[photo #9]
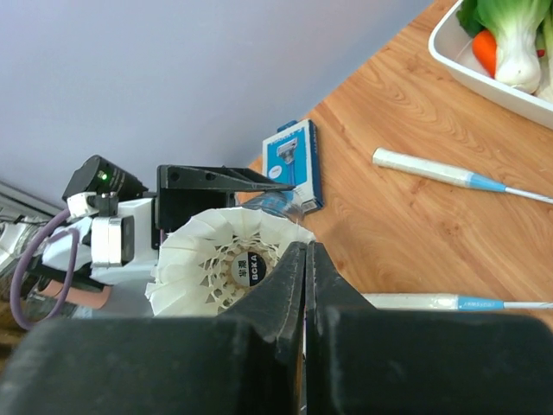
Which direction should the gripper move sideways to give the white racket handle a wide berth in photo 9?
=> left
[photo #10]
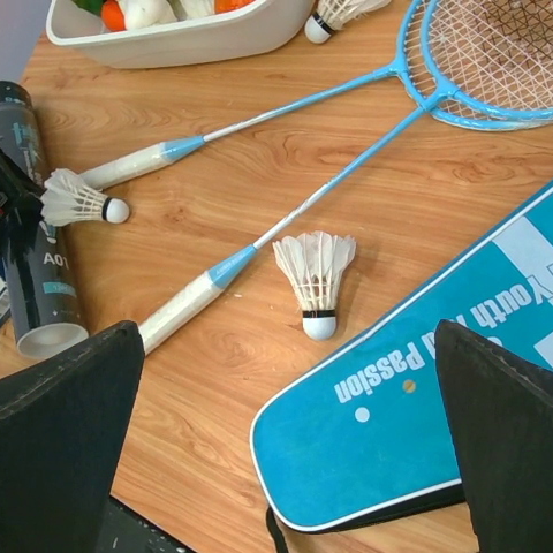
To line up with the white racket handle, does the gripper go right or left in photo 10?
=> left
